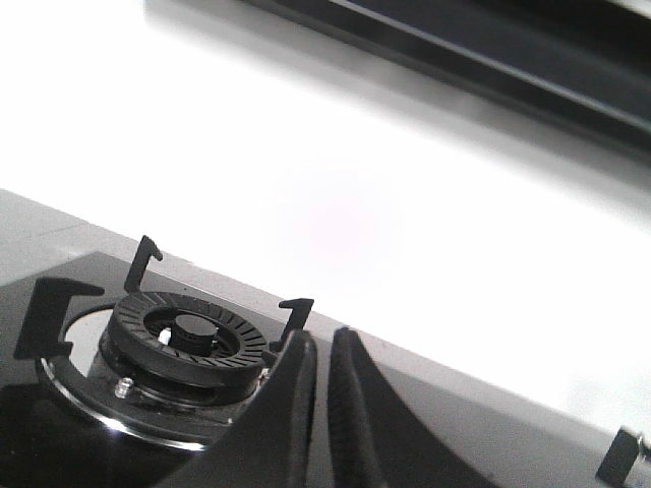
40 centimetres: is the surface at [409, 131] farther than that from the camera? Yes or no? yes
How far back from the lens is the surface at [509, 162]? 60 centimetres
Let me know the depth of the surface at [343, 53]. 59 centimetres
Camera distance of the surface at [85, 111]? 61 centimetres
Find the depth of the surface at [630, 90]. 55 centimetres
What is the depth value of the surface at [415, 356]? 62 centimetres
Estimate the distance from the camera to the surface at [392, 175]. 60 centimetres
